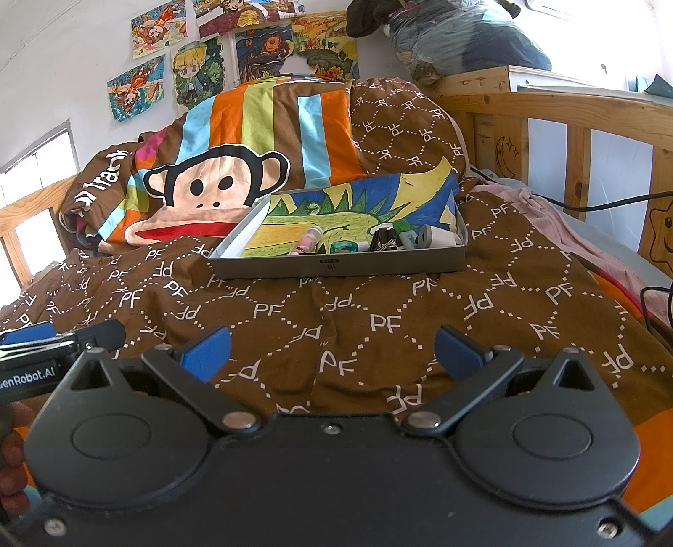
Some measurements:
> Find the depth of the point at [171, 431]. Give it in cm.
5.1 cm
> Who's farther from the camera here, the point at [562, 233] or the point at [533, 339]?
The point at [562, 233]
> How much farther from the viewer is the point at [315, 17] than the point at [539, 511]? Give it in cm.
162.3 cm
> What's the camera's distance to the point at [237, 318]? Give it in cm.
39.4 cm
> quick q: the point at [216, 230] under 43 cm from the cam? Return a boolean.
False
